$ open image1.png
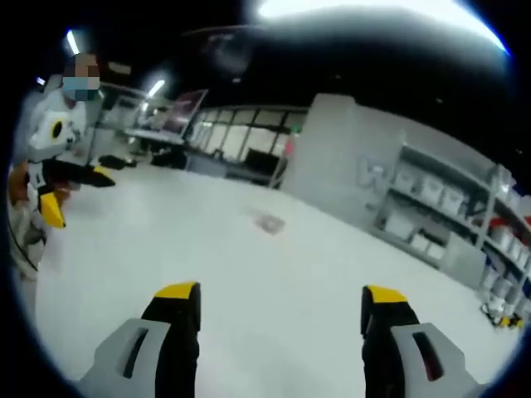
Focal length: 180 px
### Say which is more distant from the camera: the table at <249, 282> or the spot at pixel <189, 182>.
The more distant is the spot at pixel <189, 182>.

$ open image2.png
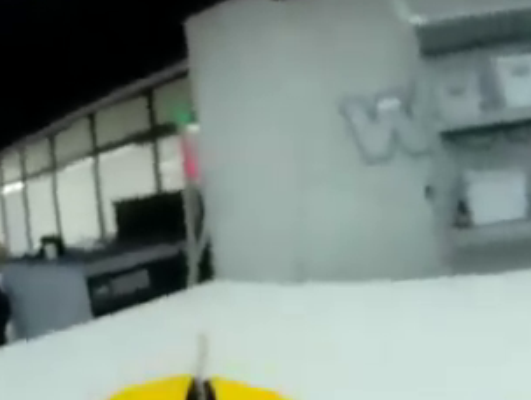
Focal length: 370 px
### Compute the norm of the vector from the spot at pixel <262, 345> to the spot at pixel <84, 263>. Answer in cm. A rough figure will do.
Looks like 178 centimetres.

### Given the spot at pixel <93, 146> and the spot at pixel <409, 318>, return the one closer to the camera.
The spot at pixel <409, 318> is closest.

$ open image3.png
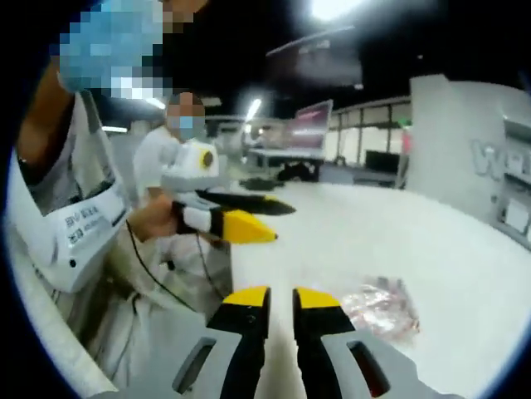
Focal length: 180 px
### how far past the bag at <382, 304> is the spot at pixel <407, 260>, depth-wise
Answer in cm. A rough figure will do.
Just about 8 centimetres.

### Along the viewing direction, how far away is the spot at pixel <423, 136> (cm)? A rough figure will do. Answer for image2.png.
Looks like 217 centimetres.

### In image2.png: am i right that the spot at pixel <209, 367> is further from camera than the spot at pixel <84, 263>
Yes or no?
No

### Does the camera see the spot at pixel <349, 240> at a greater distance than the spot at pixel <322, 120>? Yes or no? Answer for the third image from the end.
No

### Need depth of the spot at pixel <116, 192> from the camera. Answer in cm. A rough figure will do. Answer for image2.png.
That's 379 centimetres.

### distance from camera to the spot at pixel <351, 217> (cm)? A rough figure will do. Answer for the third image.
The spot at pixel <351, 217> sits about 40 centimetres away.

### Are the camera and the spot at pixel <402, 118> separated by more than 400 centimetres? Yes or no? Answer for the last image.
No

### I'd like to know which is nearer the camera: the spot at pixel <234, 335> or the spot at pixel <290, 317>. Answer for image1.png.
I'd say the spot at pixel <234, 335>.

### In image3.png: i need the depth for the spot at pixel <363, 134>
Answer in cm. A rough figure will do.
Close to 365 centimetres.

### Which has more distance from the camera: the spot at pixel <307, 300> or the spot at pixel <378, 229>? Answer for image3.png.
The spot at pixel <378, 229> is the more distant one.

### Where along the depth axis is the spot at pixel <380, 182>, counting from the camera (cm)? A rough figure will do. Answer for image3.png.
About 240 centimetres.

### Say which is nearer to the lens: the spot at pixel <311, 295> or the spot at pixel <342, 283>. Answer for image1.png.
Closer: the spot at pixel <311, 295>

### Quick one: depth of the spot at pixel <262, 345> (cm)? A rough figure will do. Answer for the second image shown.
Maybe 55 centimetres.

